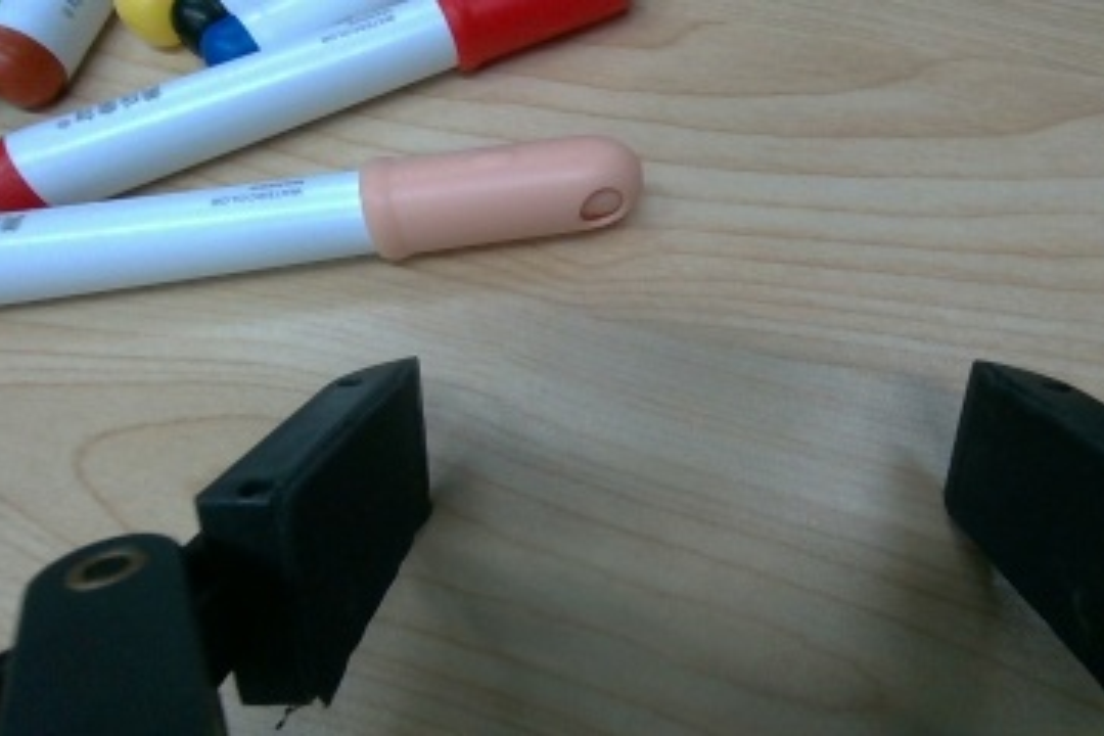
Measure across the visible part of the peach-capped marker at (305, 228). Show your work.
Physical size ≈ 1.4 cm
Edges: (299, 179), (310, 261)
Size in the image = sqrt((310 - 299)^2 + (261 - 179)^2) = 83 px
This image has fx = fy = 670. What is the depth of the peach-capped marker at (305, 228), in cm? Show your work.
Distance from the camera = focal length * physical size / size in the image = 670 * 1.4 / 83 = 11.3 cm
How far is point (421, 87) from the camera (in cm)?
14.4
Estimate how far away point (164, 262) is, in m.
0.112
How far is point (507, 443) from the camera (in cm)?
10.6
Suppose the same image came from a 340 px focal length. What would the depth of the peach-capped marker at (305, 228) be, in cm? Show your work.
Distance from the camera = focal length * physical size / size in the image = 340 * 1.4 / 83 = 5.7 cm
